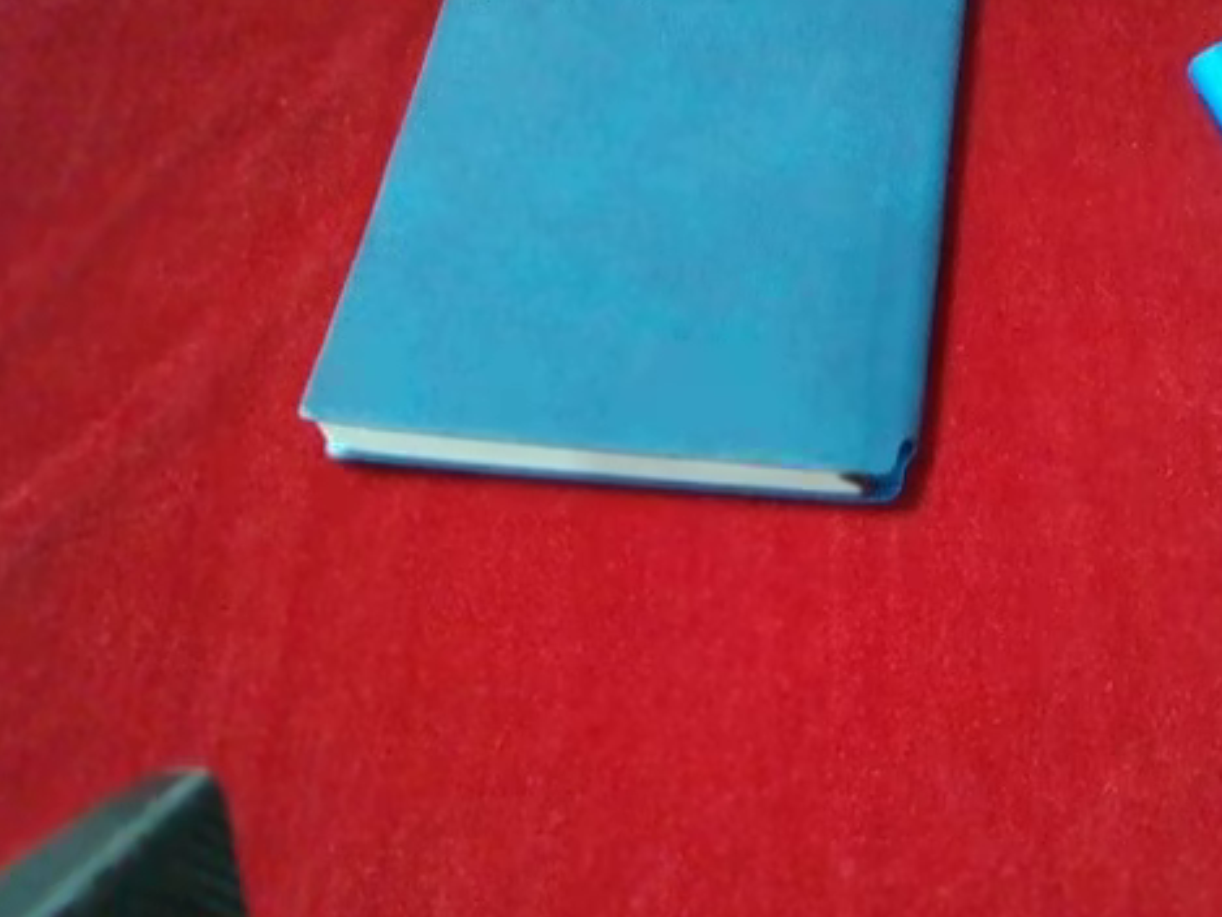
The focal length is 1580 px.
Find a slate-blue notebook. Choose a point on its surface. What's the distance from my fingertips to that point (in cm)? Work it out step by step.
Where the fingertips would meet: at (881, 864), depth ≈ 12.4 cm
Slate-blue notebook: at (647, 261), depth ≈ 41.4 cm
Forward = object depth − fingertip depth = 41.4 − 12.4 = 29.0 cm
Right of the fingertips ≈ -5.3 cm
Down from the fingertips ≈ -8.7 cm
Total distance = √(forward² + right² + down²) = √(29.0² + (-5.3)² + (-8.7)²) = 30.7 cm
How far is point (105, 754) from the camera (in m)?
0.362
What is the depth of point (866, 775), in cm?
35.7
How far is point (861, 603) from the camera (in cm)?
37.9
